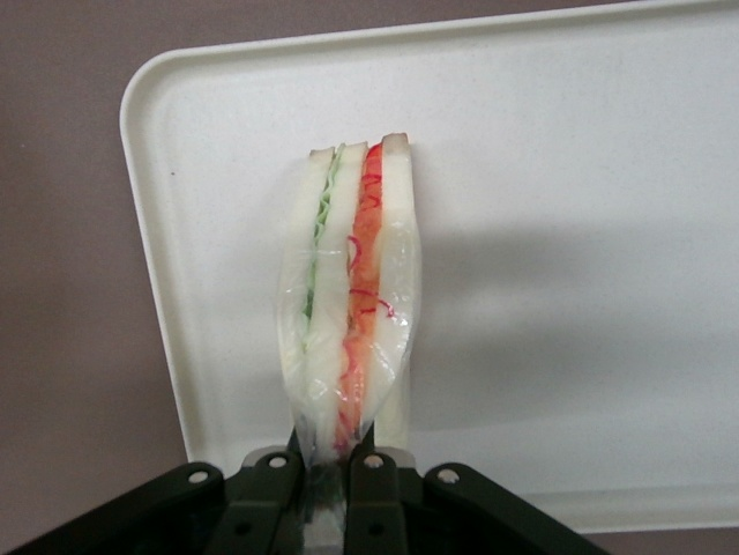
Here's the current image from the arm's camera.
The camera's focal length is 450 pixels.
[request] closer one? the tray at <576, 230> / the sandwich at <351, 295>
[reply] The sandwich, I think.
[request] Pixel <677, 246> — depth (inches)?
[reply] About 8.8 in from the camera.
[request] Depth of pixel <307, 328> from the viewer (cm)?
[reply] Around 14.6 cm.
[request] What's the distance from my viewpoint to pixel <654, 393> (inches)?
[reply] The depth is 9.5 in.
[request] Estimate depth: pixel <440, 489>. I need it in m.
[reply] The depth is 0.105 m.
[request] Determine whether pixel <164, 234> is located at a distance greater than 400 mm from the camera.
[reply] Nope
